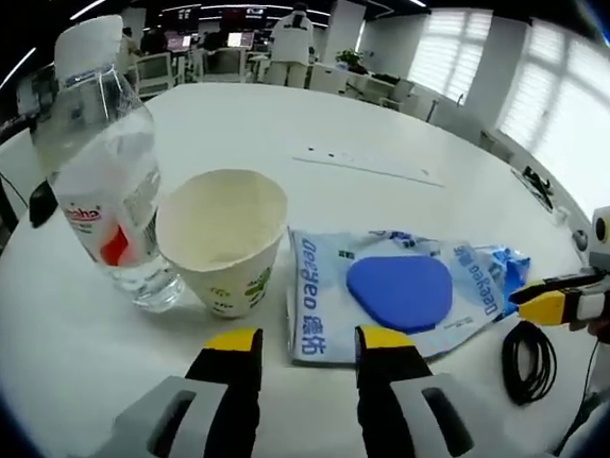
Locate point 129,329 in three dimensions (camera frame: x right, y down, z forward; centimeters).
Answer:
(-13.2, 7.5, 11.7)

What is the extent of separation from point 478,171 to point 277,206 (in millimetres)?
723

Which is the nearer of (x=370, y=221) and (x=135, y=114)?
(x=135, y=114)

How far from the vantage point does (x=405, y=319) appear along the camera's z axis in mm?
154

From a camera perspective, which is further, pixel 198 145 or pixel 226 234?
pixel 198 145

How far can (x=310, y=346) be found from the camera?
133 mm

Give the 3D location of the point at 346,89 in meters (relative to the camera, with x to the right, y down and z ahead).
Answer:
(0.600, -2.016, 2.777)

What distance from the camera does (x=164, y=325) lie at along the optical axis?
0.424 feet

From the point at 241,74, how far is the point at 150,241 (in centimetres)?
221.0

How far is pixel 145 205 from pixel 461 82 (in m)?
3.739

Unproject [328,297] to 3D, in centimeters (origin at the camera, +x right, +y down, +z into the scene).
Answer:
(1.8, 5.1, 16.2)

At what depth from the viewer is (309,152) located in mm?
342

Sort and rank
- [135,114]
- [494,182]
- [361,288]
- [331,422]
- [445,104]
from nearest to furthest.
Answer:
[135,114] → [331,422] → [361,288] → [494,182] → [445,104]

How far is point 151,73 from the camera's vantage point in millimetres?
1537

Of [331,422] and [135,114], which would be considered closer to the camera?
[135,114]

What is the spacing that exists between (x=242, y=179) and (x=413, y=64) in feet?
15.753

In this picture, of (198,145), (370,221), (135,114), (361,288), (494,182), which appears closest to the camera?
(135,114)

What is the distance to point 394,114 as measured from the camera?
0.746 metres

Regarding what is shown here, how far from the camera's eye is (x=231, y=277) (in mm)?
95

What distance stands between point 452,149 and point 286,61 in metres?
2.190

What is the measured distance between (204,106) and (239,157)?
29.7 centimetres

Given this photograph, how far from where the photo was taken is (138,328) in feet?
0.395

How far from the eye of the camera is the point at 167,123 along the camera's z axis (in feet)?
1.190
